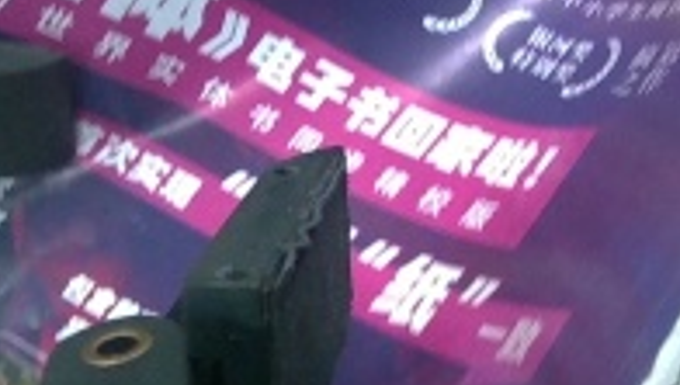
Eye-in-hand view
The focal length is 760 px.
camera to the spot at pixel [445, 247] distance pls
(in cm) No need to be exact. Answer in JSON.
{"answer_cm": 12}
Camera distance of the spot at pixel [407, 119] (cm)? No need to be exact. Answer in JSON.
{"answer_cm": 14}
Between the spot at pixel [438, 15] and the spot at pixel [352, 338], which is at greater depth? Answer in JSON.
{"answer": "spot at pixel [438, 15]"}
please estimate depth for the spot at pixel [178, 57]
(in cm) No need to be exact. Answer in JSON.
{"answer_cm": 15}
Check: the spot at pixel [508, 43] nearer than 30 cm to camera? Answer in JSON.
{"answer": true}
Depth to the spot at pixel [133, 282], please. (in cm) No need to be exact. Answer in JSON.
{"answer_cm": 14}
